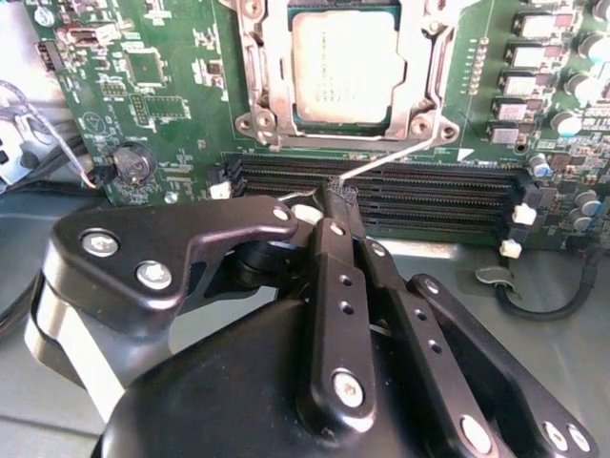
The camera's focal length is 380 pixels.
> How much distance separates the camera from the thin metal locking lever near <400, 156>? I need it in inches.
7.0
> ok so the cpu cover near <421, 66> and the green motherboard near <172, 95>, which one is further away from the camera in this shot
green motherboard
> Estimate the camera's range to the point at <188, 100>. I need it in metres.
0.180
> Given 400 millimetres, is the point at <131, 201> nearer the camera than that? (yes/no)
Yes.
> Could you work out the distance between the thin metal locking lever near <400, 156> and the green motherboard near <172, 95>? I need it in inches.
4.4
